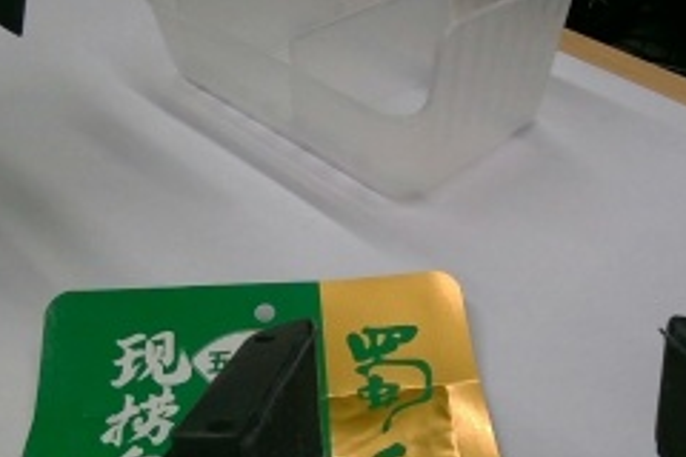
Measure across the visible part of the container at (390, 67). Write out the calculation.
Physical size ≈ 21.5 cm
Opposite edges: (195, 85), (544, 85)
Size in pixels = 544 - 195 = 349 px
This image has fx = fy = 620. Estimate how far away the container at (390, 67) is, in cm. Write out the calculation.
Depth = focal length · physical size / size in pixels = 620 · 21.5 / 349 = 38.2 cm
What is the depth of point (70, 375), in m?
0.229
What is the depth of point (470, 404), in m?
0.237
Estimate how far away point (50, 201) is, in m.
0.314
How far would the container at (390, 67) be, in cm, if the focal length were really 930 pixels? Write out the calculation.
Depth = focal length · physical size / size in pixels = 930 · 21.5 / 349 = 57.3 cm
